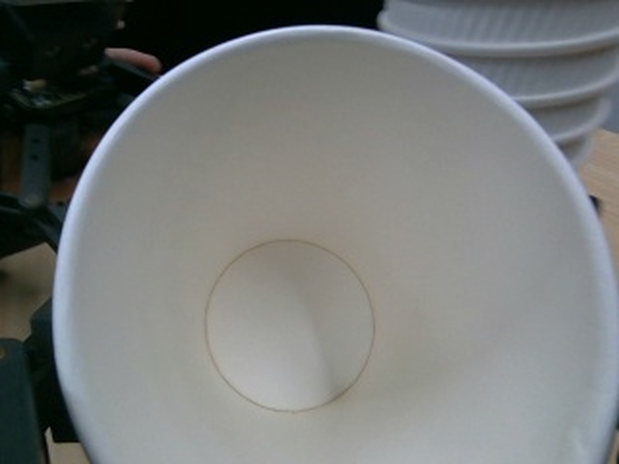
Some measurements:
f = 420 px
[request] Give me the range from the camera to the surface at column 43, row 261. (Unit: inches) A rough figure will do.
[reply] 14
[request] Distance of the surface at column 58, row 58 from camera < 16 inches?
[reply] yes
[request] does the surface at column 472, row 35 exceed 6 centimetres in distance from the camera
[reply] yes
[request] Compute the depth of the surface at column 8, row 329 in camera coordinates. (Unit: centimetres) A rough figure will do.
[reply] 29
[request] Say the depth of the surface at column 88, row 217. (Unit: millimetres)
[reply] 64
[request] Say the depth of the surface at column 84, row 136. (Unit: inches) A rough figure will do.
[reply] 8
